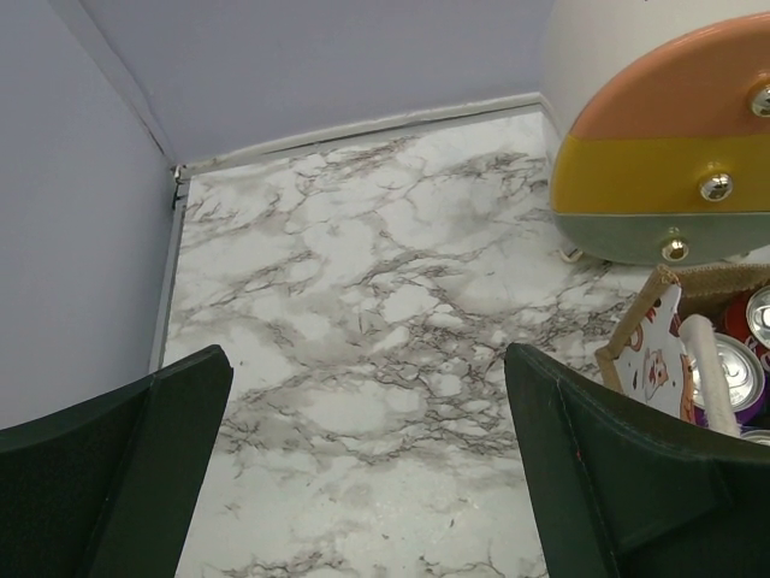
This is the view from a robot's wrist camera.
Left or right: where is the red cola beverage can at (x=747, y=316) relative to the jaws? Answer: right
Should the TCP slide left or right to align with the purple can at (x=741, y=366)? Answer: right
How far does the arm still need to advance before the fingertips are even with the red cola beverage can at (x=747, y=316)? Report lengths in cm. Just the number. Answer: 10.7
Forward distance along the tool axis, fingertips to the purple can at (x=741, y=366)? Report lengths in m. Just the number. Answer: 0.074
